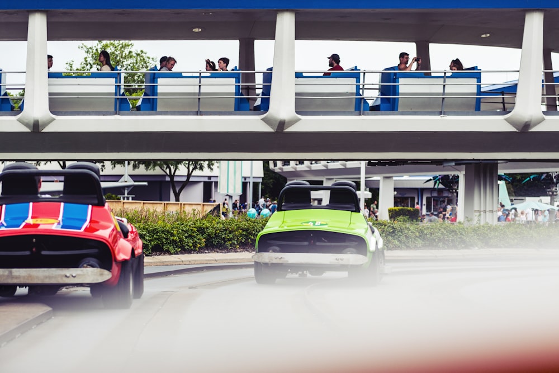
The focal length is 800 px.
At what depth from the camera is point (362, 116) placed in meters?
21.3

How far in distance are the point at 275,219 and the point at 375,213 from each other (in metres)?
31.2

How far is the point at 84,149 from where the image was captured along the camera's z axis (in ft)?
73.5

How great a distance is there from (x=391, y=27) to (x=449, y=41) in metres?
2.75

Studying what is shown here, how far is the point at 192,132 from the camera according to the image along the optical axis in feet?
70.5

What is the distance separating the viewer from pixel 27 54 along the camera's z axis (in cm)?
2164

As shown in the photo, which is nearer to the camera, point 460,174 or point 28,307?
point 28,307

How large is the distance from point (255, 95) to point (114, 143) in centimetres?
506

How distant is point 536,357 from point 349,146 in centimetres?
1509

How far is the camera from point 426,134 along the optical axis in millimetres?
21828

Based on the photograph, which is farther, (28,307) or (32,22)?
(32,22)

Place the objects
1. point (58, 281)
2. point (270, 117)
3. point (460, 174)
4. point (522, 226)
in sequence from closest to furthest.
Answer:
point (58, 281) < point (270, 117) < point (522, 226) < point (460, 174)

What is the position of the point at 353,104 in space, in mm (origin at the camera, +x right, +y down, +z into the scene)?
(1999, -2235, 21641)

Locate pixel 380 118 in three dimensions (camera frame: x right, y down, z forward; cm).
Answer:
(272, -183, 2133)

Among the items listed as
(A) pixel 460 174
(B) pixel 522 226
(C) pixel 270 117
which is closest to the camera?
(C) pixel 270 117

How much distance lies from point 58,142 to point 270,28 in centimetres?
721

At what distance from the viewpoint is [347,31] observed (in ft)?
81.2

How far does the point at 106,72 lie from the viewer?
2122 centimetres

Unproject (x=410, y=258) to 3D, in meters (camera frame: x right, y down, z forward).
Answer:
(4.10, 2.26, 24.97)

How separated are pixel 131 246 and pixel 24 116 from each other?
11.9 m

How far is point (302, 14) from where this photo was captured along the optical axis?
72.2 feet

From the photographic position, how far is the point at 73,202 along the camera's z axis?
1011 cm

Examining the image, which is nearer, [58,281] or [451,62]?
[58,281]
